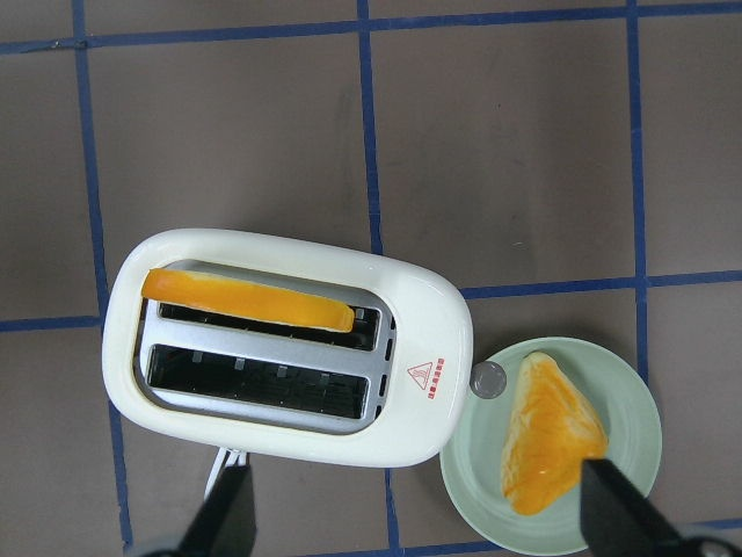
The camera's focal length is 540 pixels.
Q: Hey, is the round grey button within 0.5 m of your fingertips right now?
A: yes
